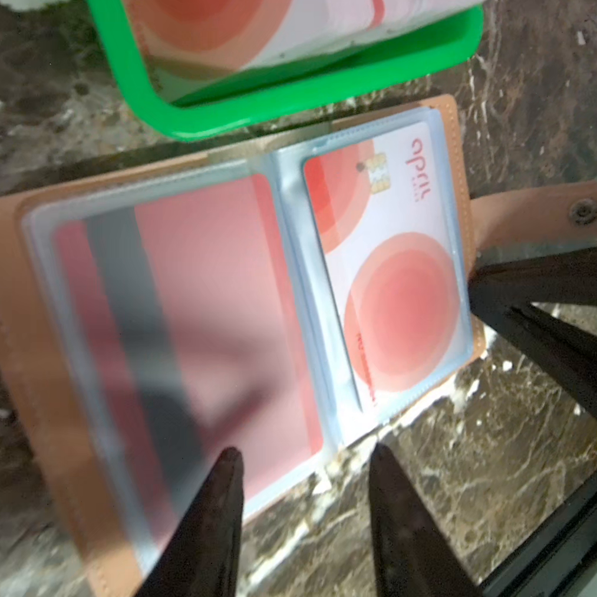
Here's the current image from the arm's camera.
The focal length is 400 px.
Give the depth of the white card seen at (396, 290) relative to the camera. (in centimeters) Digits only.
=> 13.7
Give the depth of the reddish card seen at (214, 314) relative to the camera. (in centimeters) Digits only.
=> 10.7
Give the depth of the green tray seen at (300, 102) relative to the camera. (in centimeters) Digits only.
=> 8.4
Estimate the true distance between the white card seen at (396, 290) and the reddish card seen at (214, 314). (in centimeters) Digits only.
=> 6.4
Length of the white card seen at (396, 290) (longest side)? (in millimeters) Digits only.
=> 84
